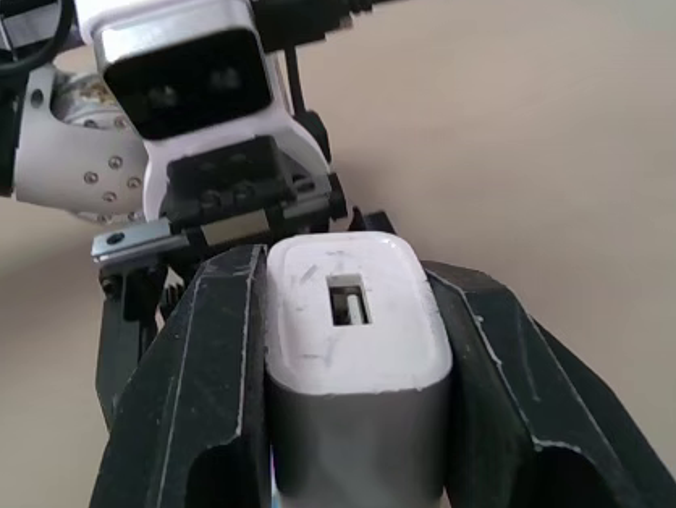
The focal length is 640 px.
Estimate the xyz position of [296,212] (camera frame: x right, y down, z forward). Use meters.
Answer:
(-0.012, -0.012, 0.177)

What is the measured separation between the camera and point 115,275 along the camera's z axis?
6.99 inches

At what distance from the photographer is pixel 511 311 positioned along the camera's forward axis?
0.075 metres

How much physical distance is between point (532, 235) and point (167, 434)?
0.665 ft

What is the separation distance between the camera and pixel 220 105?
18.1cm

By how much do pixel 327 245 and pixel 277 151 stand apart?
103mm

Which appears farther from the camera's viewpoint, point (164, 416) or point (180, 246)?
point (180, 246)

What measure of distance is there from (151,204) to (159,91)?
0.170 ft

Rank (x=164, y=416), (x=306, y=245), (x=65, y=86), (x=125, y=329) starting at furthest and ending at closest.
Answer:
(x=65, y=86)
(x=125, y=329)
(x=306, y=245)
(x=164, y=416)

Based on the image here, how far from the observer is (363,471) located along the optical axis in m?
0.078

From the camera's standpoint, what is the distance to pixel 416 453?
77mm

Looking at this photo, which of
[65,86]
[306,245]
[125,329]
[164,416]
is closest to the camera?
[164,416]

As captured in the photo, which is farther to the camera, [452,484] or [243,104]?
[243,104]

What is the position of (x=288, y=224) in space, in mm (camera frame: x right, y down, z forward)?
(-14, -9, 178)

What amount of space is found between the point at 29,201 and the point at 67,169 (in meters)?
0.025

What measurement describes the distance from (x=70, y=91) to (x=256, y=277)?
0.203m

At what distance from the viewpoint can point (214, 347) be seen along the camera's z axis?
0.066 metres

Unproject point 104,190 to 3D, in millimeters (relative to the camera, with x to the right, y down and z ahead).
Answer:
(-96, -26, 256)

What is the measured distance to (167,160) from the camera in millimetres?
196

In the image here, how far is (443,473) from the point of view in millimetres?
82

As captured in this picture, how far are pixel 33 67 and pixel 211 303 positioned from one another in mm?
197

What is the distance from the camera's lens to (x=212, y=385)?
0.203 ft

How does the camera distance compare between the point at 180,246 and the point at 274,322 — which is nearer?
the point at 274,322
